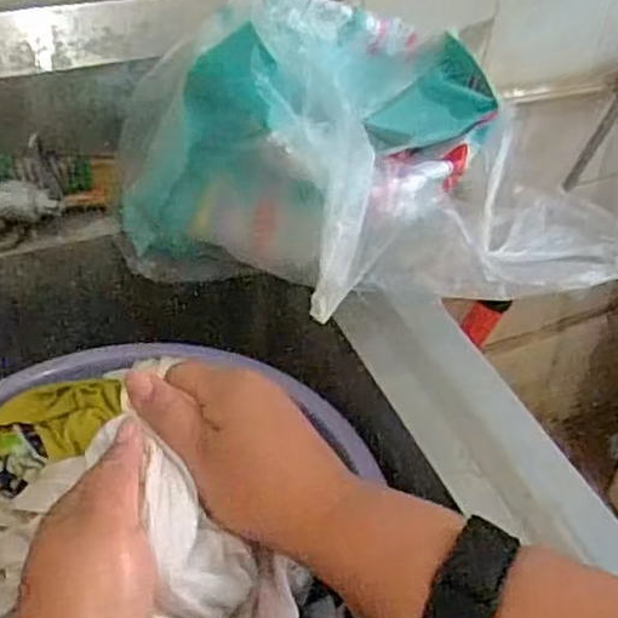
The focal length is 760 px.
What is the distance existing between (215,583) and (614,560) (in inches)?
8.53

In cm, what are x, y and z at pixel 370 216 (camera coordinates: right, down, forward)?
(3.8, -5.8, 48.1)

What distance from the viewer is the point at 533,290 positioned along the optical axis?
54.8cm

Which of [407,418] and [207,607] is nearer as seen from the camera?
[207,607]

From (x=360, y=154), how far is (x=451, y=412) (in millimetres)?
167

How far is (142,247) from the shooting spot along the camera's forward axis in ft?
1.873

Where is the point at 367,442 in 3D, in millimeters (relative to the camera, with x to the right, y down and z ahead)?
(41, 94, 535)

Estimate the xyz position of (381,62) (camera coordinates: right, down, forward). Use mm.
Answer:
(51, -173, 543)

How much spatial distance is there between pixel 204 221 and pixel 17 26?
0.195 m

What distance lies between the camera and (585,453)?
1.356 metres

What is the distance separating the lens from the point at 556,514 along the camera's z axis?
42.3 cm

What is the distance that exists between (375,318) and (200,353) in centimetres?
15.0

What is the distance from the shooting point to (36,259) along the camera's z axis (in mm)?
575

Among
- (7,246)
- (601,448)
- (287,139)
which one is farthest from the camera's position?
(601,448)

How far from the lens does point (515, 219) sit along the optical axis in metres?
0.578

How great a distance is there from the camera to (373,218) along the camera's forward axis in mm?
482

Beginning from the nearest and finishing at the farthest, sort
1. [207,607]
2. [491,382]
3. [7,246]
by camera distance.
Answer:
1. [207,607]
2. [491,382]
3. [7,246]

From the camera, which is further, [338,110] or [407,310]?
[407,310]

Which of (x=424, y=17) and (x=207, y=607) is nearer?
(x=207, y=607)

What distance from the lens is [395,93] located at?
1.780 feet

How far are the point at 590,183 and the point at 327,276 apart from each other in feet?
2.109

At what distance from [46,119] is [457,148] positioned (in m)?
0.308

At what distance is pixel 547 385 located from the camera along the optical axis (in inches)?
51.79
